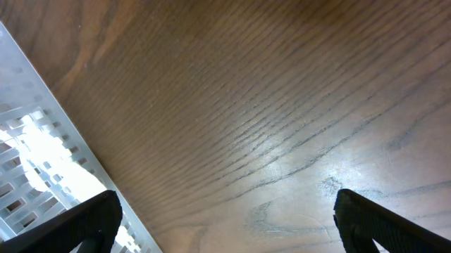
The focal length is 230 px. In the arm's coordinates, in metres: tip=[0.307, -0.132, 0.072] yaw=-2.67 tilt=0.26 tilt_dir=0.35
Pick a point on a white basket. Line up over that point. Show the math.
White basket: at (51, 166)
Where the gripper would land: (253, 129)
Gap right in the picture ≈ -0.169 m
Gap up in the picture ≈ -0.042 m
Picture right, in the arm's axes = (cos(yaw), sin(yaw)) = (cos(-2.67), sin(-2.67)) = (-0.891, -0.454)
Picture up, in the arm's axes = (-sin(yaw), cos(yaw)) = (0.454, -0.891)
Move = gap right · picture right + gap up · picture up = -0.169 · (-0.891, -0.454) + (-0.042) · (0.454, -0.891) = (0.132, 0.114) m
Target = tip + move = (0.307, -0.132) + (0.132, 0.114) = (0.439, -0.018) m
Length of the move = √(0.132² + 0.114²) = 0.174 m
Lined up before moving (within 0.02 m)? 0.174 ≥ 0.02, so no
